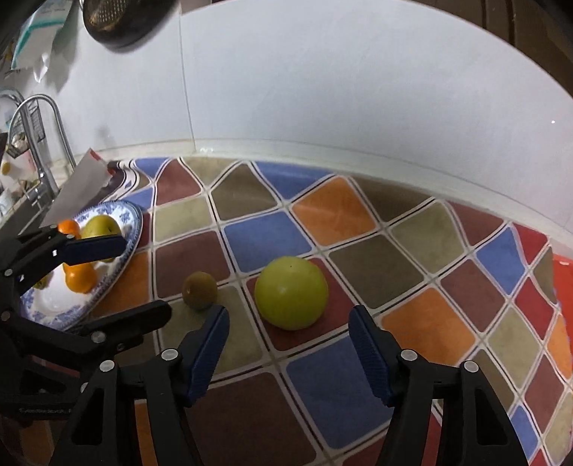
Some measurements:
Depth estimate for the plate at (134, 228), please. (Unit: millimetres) 222 mm.
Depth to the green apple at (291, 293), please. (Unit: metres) 0.135 m.
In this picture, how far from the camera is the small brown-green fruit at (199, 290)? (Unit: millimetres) 154 mm.
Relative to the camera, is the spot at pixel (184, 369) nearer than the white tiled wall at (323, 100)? Yep.
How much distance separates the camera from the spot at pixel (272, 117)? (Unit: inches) 9.5 in.
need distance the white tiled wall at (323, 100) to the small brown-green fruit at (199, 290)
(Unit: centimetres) 21.4 cm.
